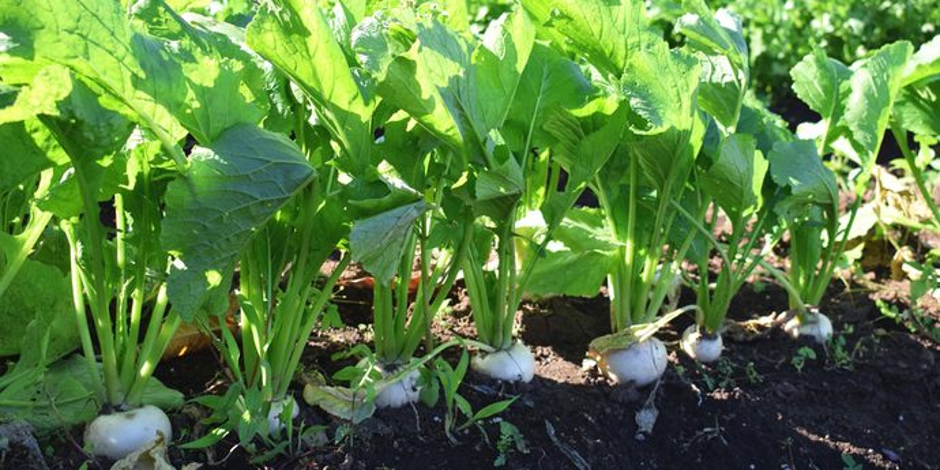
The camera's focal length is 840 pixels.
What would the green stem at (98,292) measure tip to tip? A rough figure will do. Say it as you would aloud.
twenty-one centimetres
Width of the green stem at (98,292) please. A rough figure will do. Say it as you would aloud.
one centimetre
